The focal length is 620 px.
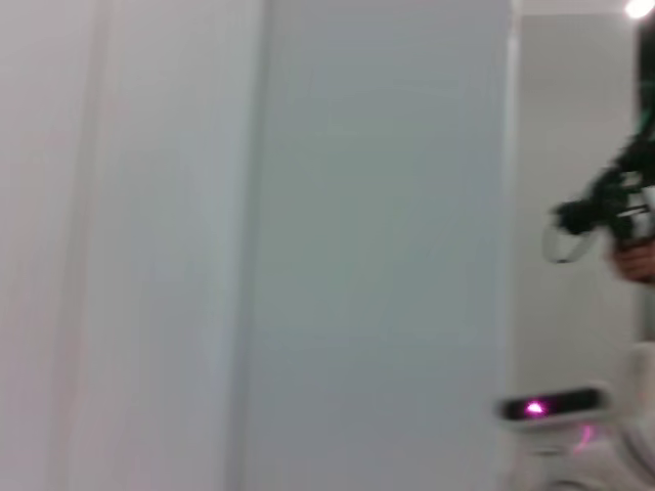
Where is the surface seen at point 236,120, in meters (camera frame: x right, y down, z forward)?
(-0.119, -0.182, 0.883)

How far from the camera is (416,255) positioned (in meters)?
0.880

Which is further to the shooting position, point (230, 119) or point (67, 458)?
point (230, 119)

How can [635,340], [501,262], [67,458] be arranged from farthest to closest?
1. [635,340]
2. [501,262]
3. [67,458]

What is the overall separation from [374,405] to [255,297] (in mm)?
233

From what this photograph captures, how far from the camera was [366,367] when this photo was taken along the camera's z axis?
881mm

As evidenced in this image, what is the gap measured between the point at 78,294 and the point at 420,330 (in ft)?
1.512

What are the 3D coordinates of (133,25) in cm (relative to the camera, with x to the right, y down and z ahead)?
(-20.2, -24.2, 68.0)

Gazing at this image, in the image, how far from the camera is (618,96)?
5.647ft

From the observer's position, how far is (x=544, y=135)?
176.5 cm

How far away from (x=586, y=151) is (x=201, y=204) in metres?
1.300

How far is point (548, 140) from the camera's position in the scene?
176.0cm

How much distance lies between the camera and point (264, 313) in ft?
3.063

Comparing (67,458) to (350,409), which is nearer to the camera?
(67,458)

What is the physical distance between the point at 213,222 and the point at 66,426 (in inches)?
12.80

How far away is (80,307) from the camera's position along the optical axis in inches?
23.56

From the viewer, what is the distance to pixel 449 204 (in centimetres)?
87.6

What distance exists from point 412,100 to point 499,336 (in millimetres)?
359

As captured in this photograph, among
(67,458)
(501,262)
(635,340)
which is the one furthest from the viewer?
(635,340)

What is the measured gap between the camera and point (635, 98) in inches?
67.24

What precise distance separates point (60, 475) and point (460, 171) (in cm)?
61.7

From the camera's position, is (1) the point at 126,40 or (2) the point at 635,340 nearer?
(1) the point at 126,40

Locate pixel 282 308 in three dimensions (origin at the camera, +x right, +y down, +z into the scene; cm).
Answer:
(-5.6, 9.0, 92.7)
